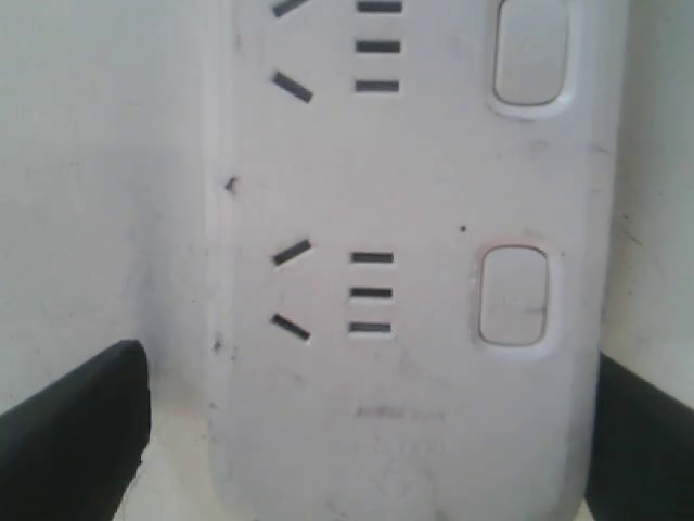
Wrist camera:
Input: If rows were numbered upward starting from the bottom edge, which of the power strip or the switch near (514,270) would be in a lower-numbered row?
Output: the switch
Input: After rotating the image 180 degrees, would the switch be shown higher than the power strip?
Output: yes
